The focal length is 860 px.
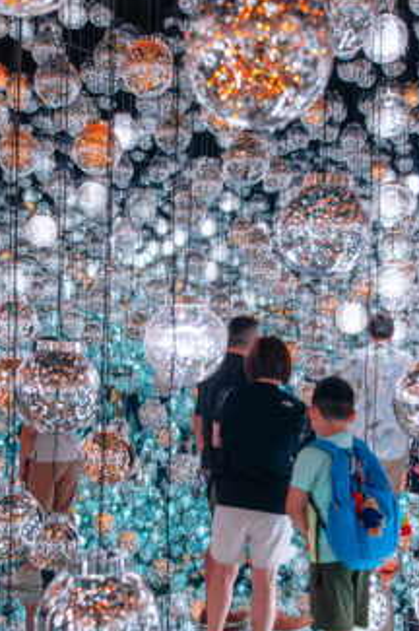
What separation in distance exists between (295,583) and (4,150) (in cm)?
298

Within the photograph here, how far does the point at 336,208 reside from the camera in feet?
7.32

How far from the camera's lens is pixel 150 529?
22.1 ft

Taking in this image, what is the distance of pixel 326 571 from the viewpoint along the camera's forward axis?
3193 millimetres

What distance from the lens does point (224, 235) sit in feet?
29.5

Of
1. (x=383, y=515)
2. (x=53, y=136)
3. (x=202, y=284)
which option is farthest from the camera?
(x=53, y=136)

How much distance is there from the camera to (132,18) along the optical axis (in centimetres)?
732

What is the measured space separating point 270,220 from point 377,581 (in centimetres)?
784

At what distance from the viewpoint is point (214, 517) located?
3.68m

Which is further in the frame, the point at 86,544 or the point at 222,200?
the point at 222,200

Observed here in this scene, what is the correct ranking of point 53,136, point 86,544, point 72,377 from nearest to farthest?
point 72,377, point 86,544, point 53,136

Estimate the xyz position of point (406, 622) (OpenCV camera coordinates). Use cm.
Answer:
(104, 162, 445)

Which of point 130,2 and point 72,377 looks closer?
point 72,377

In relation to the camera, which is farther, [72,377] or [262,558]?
[262,558]

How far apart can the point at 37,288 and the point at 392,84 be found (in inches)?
109

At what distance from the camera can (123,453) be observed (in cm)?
289

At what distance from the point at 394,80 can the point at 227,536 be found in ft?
14.3

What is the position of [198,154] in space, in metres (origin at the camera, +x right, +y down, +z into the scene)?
(-0.11, -1.63, 8.92)

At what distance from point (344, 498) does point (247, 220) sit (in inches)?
128

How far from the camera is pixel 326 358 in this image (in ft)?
21.2

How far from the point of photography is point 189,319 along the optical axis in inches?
92.7

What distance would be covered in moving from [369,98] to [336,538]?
433 centimetres

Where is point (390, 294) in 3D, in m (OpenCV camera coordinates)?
(1.10, -0.12, 5.27)
